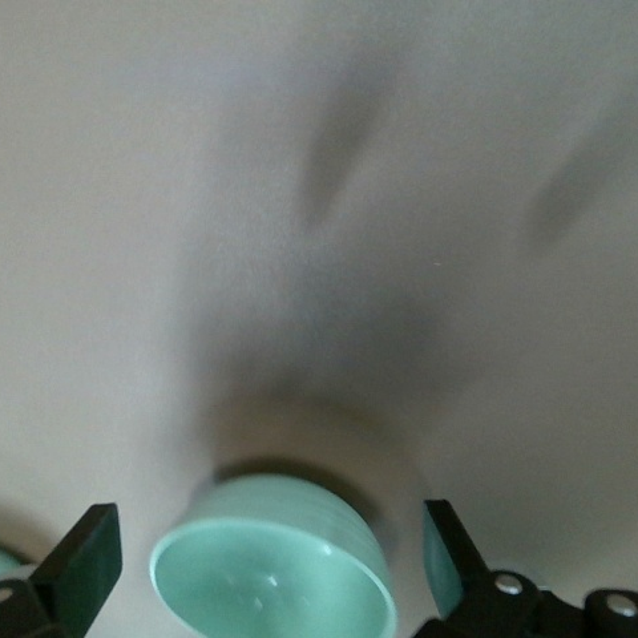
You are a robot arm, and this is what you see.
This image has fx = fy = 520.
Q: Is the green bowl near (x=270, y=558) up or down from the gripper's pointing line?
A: Down.
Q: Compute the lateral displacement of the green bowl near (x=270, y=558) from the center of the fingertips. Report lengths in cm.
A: Left 1.0 centimeters.
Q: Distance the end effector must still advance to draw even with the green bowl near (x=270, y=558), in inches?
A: 5.1 inches.
